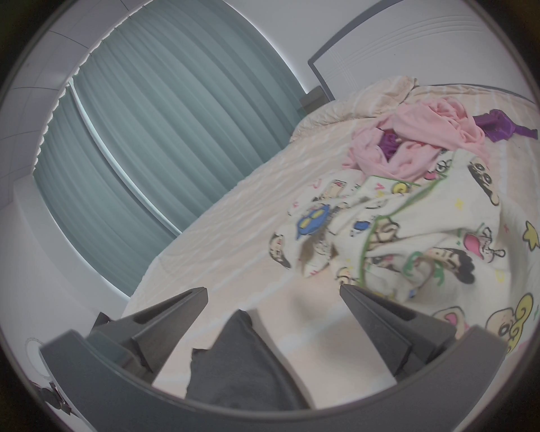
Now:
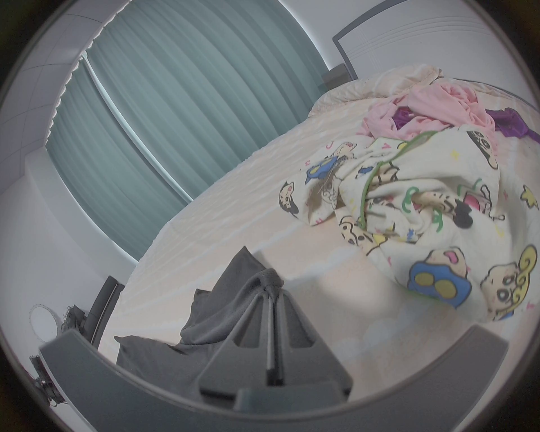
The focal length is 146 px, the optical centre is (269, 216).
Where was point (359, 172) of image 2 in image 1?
[355, 228]
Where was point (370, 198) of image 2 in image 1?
[368, 257]
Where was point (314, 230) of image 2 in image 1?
[309, 281]
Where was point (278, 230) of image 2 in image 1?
[272, 281]
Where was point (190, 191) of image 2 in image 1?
[178, 224]
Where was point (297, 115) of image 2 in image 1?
[279, 140]
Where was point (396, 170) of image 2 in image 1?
[396, 227]
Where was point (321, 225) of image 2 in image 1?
[316, 276]
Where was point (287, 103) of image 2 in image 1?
[269, 129]
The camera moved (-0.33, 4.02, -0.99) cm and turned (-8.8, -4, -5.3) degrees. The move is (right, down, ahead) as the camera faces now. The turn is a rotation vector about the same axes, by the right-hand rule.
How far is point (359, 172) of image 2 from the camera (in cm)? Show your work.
Match in image 1: (355, 228)
Lens distortion: too large to triangulate
Depth by eye ≈ 11.8 cm
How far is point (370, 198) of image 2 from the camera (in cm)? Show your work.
Match in image 1: (368, 257)
Lens distortion: too large to triangulate
Depth by eye ≈ 10.7 cm
